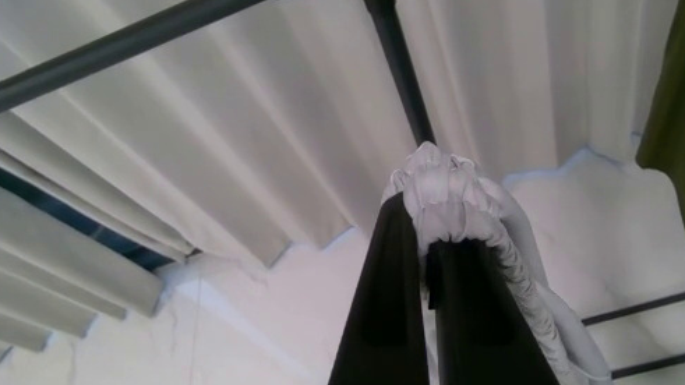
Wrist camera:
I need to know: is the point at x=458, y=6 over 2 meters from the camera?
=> no
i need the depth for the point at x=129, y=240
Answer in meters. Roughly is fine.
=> 1.62
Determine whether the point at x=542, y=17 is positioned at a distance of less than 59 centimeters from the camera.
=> no
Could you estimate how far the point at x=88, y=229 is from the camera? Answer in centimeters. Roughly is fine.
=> 154
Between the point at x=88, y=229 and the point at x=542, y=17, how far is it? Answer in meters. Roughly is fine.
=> 1.48
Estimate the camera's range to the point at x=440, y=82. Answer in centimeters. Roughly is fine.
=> 117
